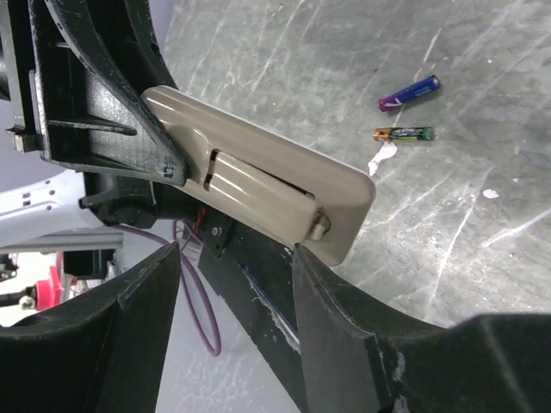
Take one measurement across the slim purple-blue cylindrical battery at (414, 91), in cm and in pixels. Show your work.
True span ~ 4.4 cm
Edges: (379, 108), (438, 80)
Span in the image = sqrt((438 - 379)**2 + (108 - 80)**2) = 65 px
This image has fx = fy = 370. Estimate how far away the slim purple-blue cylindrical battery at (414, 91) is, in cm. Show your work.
Depth = focal length * true span / span in the image = 370 * 4.4 / 65 = 25.0 cm
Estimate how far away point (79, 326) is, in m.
0.068
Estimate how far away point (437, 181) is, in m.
0.253
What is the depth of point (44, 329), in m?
0.063
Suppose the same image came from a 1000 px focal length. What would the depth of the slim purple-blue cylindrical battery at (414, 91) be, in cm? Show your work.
Depth = focal length * true span / span in the image = 1000 * 4.4 / 65 = 67.7 cm
